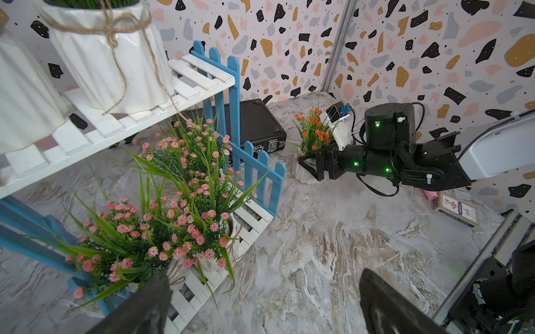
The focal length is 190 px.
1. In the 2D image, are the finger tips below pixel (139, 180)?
yes
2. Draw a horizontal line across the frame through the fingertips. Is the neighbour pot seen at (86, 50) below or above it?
above
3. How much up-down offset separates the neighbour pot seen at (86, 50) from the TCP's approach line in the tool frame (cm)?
up by 10.3
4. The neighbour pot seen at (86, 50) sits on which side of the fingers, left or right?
left
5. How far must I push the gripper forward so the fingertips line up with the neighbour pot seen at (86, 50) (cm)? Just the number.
11.9
